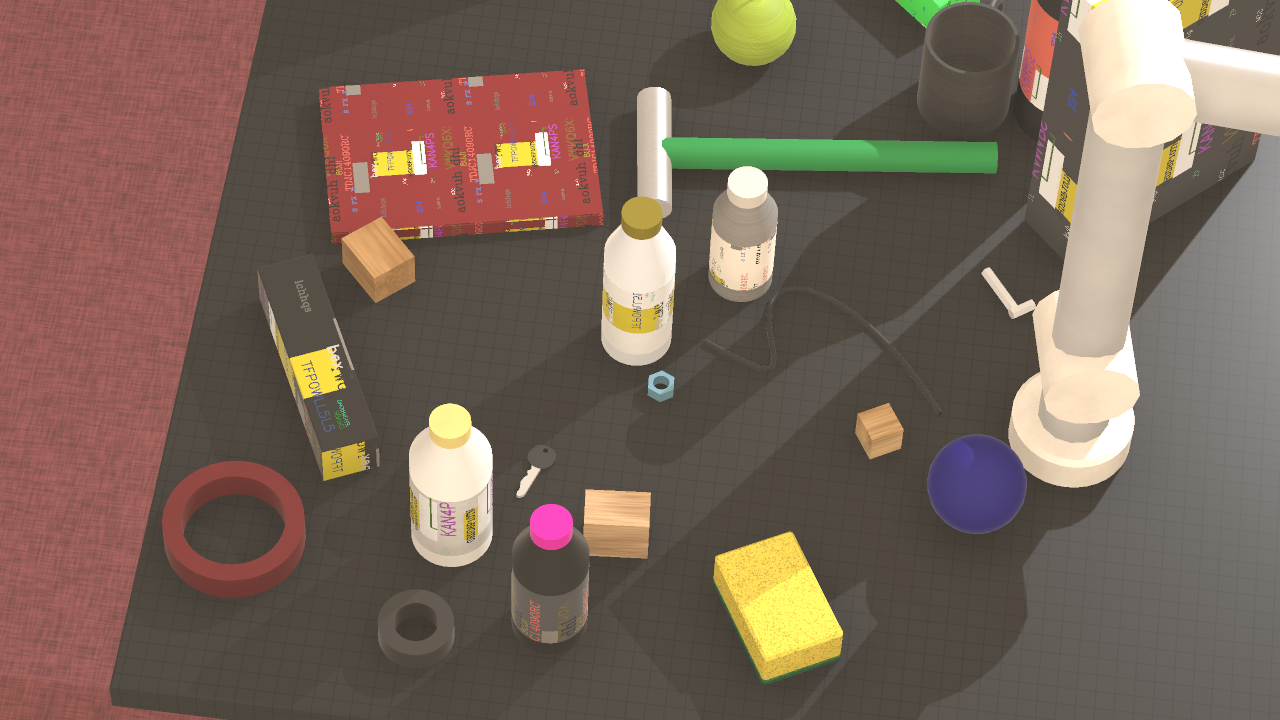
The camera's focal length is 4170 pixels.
What's the as-the-crow-flies distance from the hammer @ column 784, row 152 to the mug @ column 968, row 68 in m? Digits only.
0.18
what is distance of the hex key @ column 1006, row 296 to the camera
Answer in m. Digits only.
3.19
Where along the depth axis is pixel column 1251, row 145, counting from the camera in m? Digits only.
3.26
how far apart the hex key @ column 1006, row 296 and pixel column 1038, row 428
Answer in m. Digits only.
0.14
Which object has the greater depth, the hammer @ column 784, row 152 or pixel column 1099, row 128?
hammer @ column 784, row 152
Which of the two, pixel column 785, row 546 or pixel column 145, row 166, is further from the camera?
pixel column 145, row 166
please estimate depth for the mug @ column 968, row 68
Answer in m. Digits only.
3.32
Tell me the distance between the camera and pixel column 655, row 156. Answer in m. Digits only.
3.23
